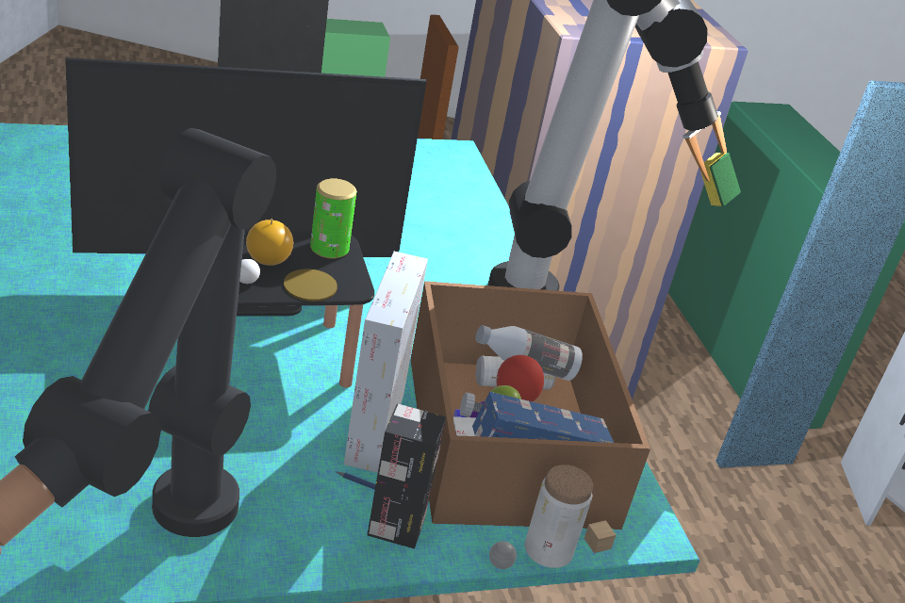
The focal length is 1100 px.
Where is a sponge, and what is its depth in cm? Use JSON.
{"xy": [720, 179], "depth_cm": 206.9}
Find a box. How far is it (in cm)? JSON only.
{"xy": [384, 358], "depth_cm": 159.8}
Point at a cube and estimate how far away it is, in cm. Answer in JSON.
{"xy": [600, 536], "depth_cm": 164.5}
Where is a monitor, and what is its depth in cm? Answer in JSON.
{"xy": [248, 113], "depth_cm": 185.5}
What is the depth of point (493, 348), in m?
1.854
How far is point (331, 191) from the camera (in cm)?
179.5
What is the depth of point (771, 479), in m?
3.313
